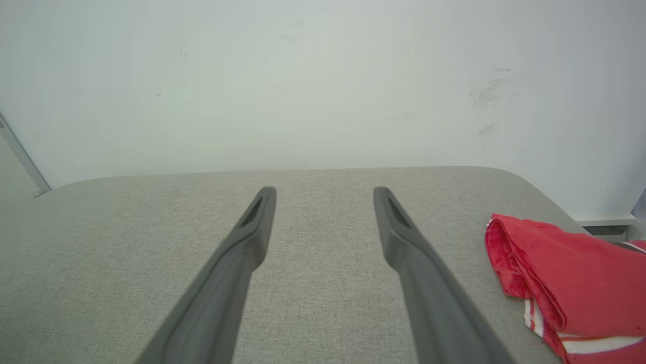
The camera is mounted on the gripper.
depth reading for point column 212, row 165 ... 73.6 centimeters
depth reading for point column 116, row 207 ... 45.2 centimeters
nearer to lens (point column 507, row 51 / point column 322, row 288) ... point column 322, row 288
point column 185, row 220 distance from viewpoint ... 39.3 centimeters
